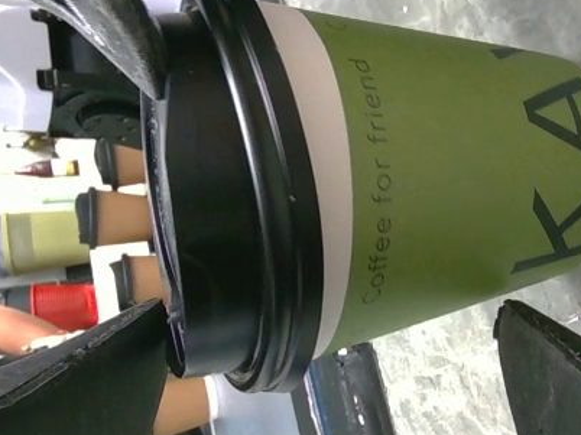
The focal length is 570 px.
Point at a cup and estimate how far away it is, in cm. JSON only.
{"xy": [362, 179], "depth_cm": 10.2}
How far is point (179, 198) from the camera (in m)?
0.094
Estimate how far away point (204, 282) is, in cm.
9.7
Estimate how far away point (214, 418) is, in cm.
76.2
